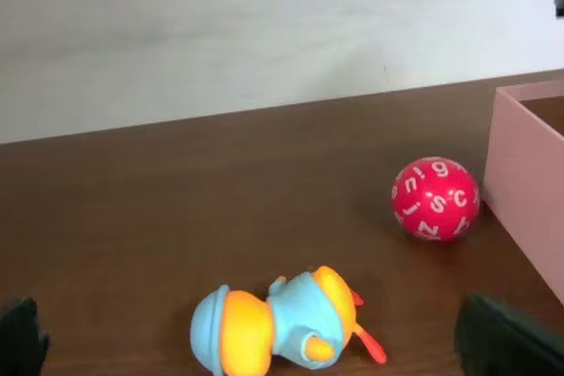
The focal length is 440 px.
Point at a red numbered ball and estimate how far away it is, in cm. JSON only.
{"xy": [435, 189], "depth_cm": 31.8}
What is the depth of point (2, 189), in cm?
53.8
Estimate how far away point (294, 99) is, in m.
0.62
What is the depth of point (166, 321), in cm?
31.6
